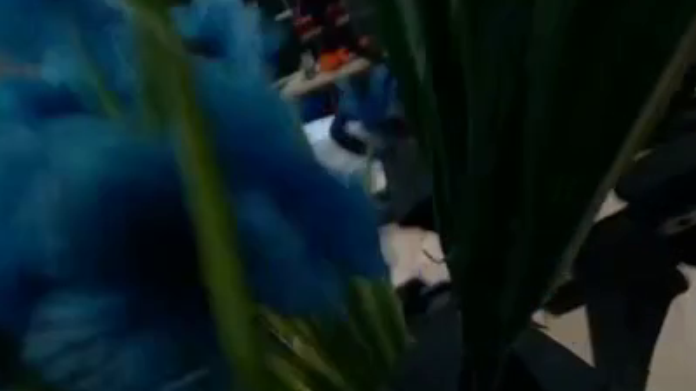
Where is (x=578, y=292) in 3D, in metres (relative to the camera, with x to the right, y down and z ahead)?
(0.093, 0.039, 0.217)

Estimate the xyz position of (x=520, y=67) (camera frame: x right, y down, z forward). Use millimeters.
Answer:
(20, -15, 65)

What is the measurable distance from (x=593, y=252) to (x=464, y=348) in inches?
5.77

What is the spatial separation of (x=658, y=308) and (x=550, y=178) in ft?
0.587

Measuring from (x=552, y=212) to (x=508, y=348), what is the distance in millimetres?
24

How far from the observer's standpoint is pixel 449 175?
0.078 meters

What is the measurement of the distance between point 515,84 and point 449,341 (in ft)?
0.137

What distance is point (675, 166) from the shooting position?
0.628 ft

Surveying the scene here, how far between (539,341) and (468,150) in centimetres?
3.4

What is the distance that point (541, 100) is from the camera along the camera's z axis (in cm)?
6.5

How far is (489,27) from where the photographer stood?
0.067 meters

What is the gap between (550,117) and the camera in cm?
6.6

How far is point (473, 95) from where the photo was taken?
70 millimetres

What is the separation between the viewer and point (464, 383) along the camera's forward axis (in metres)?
0.074

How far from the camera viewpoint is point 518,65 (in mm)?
65

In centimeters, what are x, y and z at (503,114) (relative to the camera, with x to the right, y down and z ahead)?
(1.9, -1.0, 6.9)

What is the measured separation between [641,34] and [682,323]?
33.0 centimetres

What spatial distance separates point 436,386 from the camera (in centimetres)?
7.0
